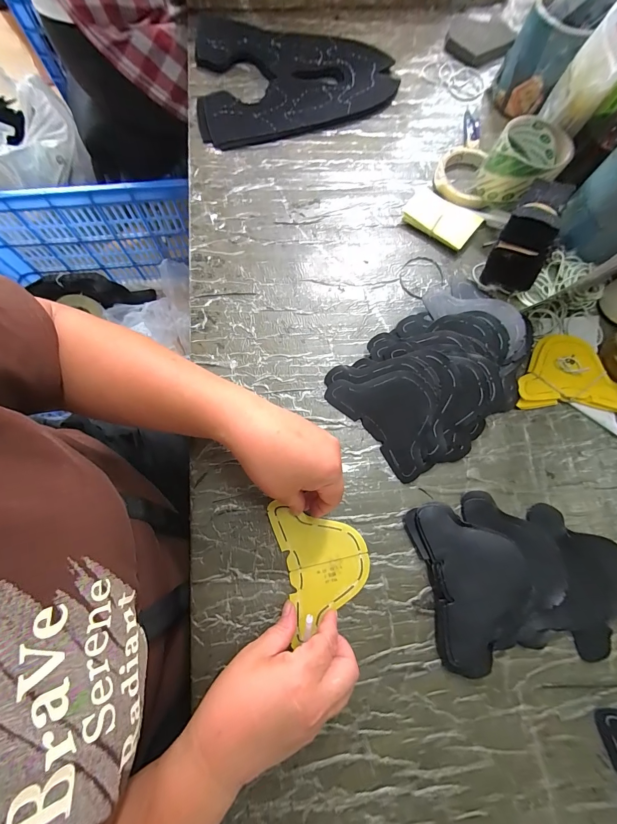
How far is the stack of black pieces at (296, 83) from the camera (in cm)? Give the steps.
Opposite edges: (196, 62), (395, 62)
Physical size ≈ 30.8 cm
Size in pixels = 395 - 196 = 199 px
Focal length ≈ 330 px
Distance = focal length · physical size / size in pixels = 330 · 30.8 / 199 = 51.1 cm
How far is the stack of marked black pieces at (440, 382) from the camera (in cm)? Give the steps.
Opposite edges: (372, 437), (513, 305)
Physical size ≈ 21.4 cm
Size in pixels = √((513 - 372)² + (437 - 305)²) = 193 px
Distance = focal length · physical size / size in pixels = 330 · 21.4 / 193 = 36.6 cm
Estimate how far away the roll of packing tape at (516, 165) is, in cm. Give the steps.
Opposite edges: (540, 119), (483, 206)
Physical size ≈ 13.6 cm
Size in pixels = √((540 - 483)² + (206 - 119)²) = 104 px
Distance = focal length · physical size / size in pixels = 330 · 13.6 / 104 = 43.2 cm
